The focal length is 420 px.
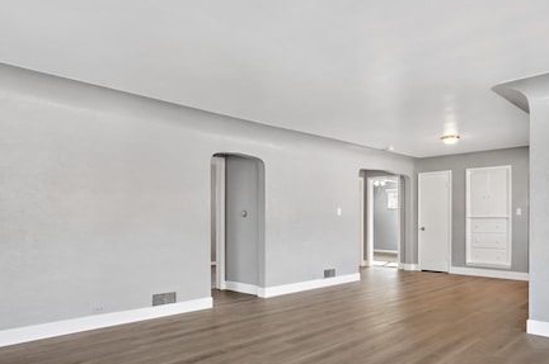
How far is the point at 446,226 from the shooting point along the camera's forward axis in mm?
8520

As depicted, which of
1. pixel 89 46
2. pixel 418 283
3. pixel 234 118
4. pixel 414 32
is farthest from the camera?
pixel 418 283

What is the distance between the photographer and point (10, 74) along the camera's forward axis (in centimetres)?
417

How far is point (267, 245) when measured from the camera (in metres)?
6.19

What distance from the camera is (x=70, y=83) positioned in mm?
4441

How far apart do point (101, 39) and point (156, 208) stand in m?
2.24

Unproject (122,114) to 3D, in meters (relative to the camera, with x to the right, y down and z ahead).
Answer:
(-1.62, -0.71, 4.91)

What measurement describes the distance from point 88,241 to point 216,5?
9.65 feet

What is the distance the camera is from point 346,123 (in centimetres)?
579

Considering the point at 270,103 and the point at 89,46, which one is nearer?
the point at 89,46

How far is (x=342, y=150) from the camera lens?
7.36 meters

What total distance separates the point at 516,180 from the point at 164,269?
6444 millimetres

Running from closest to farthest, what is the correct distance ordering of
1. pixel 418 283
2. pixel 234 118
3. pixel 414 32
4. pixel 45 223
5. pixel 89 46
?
pixel 414 32, pixel 89 46, pixel 45 223, pixel 234 118, pixel 418 283

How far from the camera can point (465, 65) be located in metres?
3.50

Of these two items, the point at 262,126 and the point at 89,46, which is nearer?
the point at 89,46

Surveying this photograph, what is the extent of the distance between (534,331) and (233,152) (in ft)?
13.7

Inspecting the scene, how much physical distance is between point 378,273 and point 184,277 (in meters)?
4.54

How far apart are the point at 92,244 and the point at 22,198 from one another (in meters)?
0.76

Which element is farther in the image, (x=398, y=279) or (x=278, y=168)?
(x=398, y=279)

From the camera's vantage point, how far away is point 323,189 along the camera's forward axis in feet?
23.1

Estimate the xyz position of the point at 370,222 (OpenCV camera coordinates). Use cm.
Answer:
(230, 97, 986)

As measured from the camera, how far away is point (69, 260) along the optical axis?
14.6 feet

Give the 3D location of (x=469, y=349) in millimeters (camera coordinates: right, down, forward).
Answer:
(1706, 1466, 3441)
